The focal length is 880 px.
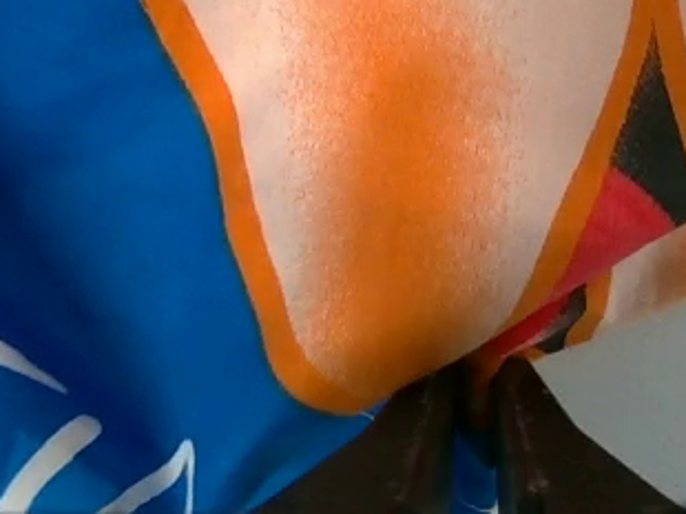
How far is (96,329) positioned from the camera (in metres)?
0.153

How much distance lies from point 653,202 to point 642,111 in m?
0.013

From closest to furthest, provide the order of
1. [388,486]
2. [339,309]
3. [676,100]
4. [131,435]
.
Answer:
[388,486], [676,100], [339,309], [131,435]

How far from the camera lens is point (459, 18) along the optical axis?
12.1 cm

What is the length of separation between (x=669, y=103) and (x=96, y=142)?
0.087 meters

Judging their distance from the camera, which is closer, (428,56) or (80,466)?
(428,56)

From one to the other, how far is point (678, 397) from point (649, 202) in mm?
40

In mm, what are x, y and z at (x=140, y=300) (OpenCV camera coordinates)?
(-33, 7, 149)

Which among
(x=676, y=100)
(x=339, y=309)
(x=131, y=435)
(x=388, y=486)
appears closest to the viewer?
(x=388, y=486)

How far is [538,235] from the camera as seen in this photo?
12.2 cm

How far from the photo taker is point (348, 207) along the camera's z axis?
132mm

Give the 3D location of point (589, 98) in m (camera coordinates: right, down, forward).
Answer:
(0.034, -0.022, 0.118)

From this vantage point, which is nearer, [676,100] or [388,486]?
[388,486]

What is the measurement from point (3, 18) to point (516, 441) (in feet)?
0.323

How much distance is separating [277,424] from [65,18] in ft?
0.235

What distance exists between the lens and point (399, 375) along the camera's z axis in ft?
0.433

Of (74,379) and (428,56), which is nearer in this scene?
(428,56)

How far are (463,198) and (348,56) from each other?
2.6 centimetres

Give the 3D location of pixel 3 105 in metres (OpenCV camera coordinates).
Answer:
(-0.052, -0.023, 0.143)

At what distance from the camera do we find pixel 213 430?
0.503 ft

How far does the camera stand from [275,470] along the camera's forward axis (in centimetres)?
15.2

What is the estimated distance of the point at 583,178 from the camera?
120 mm

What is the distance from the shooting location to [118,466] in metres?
0.157
